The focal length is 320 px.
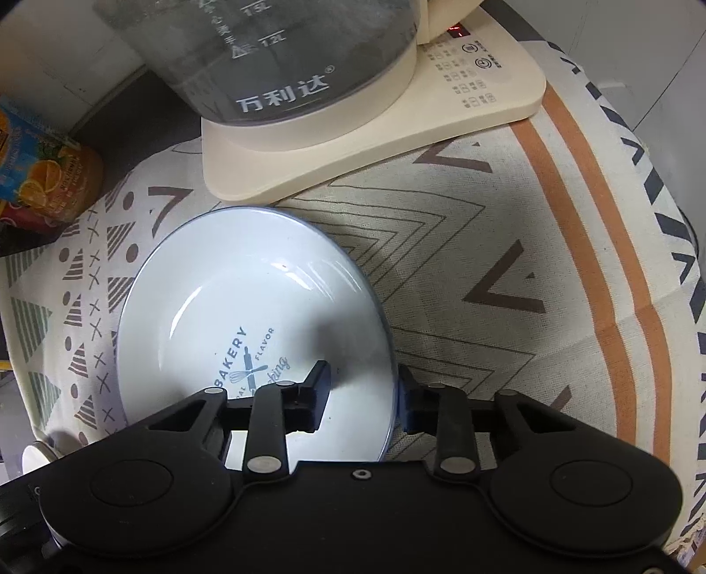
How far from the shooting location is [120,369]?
0.16 m

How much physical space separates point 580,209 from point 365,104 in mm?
132

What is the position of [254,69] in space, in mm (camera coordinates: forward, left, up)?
(101, 41, 85)

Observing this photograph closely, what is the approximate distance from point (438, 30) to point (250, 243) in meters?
0.17

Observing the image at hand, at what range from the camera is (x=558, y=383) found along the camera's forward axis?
5.59 inches

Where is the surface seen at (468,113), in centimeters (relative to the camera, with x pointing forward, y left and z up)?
(15.1, -5.7, 9.4)

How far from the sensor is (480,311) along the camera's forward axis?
157 millimetres

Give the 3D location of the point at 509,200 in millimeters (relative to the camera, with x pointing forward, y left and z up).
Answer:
(163, -81, 49)

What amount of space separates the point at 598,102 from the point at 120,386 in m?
0.37

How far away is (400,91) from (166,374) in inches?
8.53

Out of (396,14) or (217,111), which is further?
(217,111)

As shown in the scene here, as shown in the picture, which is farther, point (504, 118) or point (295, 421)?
point (504, 118)

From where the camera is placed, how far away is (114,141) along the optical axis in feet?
0.74

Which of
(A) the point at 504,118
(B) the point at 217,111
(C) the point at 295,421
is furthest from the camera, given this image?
(A) the point at 504,118

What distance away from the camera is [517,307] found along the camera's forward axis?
0.15 m

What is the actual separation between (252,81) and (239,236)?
0.267ft

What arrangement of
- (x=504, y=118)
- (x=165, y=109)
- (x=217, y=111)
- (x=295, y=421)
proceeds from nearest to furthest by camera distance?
(x=295, y=421) < (x=217, y=111) < (x=504, y=118) < (x=165, y=109)

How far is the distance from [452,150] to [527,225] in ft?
0.20

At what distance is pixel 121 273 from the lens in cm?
20.8

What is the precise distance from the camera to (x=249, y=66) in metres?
0.10

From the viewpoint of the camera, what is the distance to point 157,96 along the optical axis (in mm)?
213

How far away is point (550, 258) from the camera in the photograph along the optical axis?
0.508ft

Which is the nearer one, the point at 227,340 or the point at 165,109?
the point at 227,340
